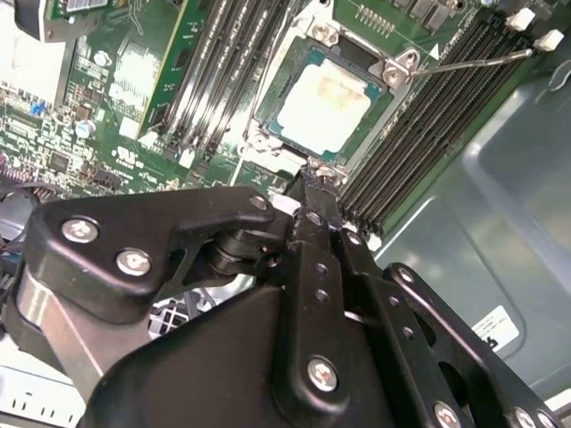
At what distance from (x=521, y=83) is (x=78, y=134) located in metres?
0.26

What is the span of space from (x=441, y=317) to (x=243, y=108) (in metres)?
0.16

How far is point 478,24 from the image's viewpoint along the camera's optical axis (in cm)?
18.9

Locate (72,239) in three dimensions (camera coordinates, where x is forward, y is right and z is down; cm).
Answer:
(6.6, -3.8, 0.5)

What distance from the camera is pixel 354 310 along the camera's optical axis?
0.10 metres

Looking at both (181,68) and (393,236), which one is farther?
(393,236)

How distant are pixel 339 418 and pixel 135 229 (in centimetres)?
5.3

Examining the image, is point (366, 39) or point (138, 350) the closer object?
point (138, 350)

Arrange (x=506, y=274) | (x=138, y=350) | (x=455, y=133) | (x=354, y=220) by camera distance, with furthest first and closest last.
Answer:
(x=354, y=220) > (x=455, y=133) > (x=506, y=274) > (x=138, y=350)

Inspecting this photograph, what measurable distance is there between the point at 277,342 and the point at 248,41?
172 mm

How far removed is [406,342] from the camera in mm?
81

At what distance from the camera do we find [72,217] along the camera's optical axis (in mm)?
71

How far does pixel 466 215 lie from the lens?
20.8cm

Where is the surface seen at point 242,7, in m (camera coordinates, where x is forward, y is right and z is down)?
(0.187, -0.022, -0.105)

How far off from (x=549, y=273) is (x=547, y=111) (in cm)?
9.1

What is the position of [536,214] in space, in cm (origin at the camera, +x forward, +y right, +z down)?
(16.9, 11.5, 0.0)

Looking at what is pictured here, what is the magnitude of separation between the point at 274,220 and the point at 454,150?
16.4cm

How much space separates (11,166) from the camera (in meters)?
0.24

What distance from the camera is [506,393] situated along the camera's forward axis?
0.09m

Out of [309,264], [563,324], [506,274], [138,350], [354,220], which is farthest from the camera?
[354,220]

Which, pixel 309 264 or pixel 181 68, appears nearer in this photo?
pixel 309 264

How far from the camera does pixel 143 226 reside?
0.260ft

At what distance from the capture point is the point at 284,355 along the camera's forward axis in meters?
0.07
